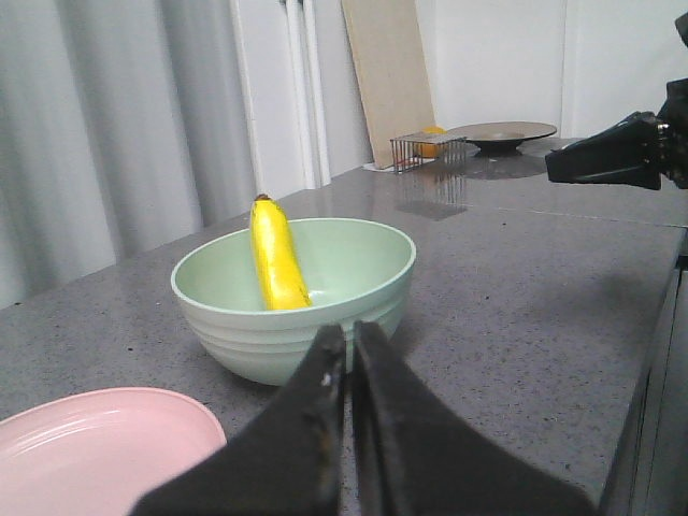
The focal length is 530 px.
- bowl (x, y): x=297, y=312
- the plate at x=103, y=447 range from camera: 37.0 centimeters
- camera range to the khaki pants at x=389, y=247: no khaki pants visible
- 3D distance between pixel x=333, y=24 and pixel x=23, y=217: 63.8 centimeters
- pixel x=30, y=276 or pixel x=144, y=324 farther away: pixel x=30, y=276
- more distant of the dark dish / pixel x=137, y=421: the dark dish
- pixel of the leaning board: x=386, y=74
